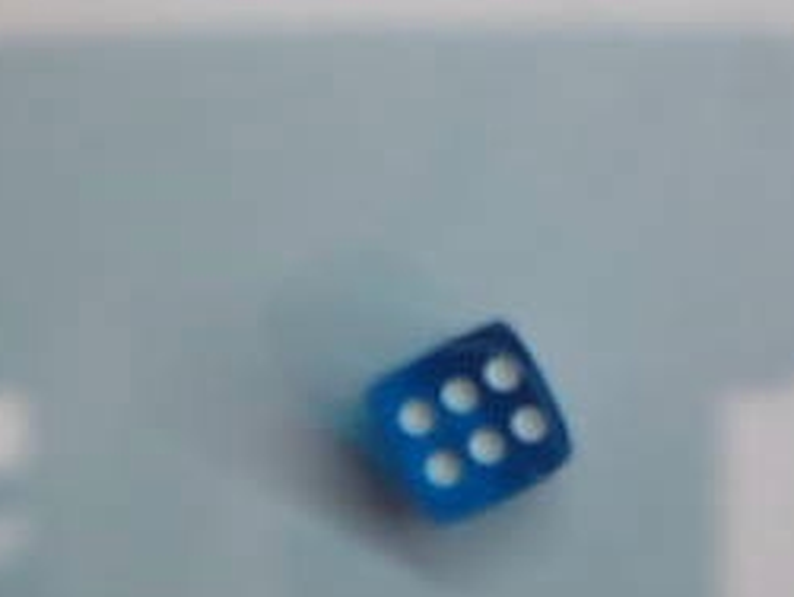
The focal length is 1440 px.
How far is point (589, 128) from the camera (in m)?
0.110
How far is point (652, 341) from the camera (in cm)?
11.1
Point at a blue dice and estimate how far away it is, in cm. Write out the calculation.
Pixel: (462, 423)
Edges: (387, 467), (544, 384)
Size in the image = sqrt((544 - 387)^2 + (467 - 384)^2) = 178 px
Physical size: about 1.2 cm
Depth = focal length * physical size / size in the image = 1440 * 1.2 / 178 = 9.7 cm
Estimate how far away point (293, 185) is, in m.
0.111
